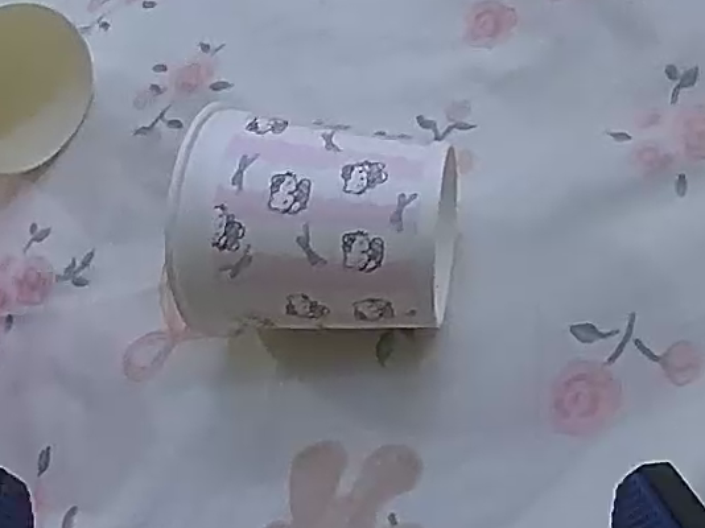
[request] If a robot misplaced the green-leaf paper cup at pixel (5, 85) onto the pink printed paper cup at pixel (316, 236)'s location, which direction in the image fixes it, right or left? Answer in JSON.
[reply] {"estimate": "left"}
[request] Which image direction, right or left, takes a centred tool toward the green-leaf paper cup at pixel (5, 85)? Answer in JSON.
[reply] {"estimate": "left"}
[request] If a depth map placed the green-leaf paper cup at pixel (5, 85) at the distance where the pink printed paper cup at pixel (316, 236) really is, would the mapped distance for the green-leaf paper cup at pixel (5, 85) be too high or too low? Answer in JSON.
[reply] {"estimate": "too low"}
[request] Which of the green-leaf paper cup at pixel (5, 85) or the pink printed paper cup at pixel (316, 236) could a straight wire from the camera reach only using the longer length? Answer in JSON.
[reply] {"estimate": "the green-leaf paper cup"}
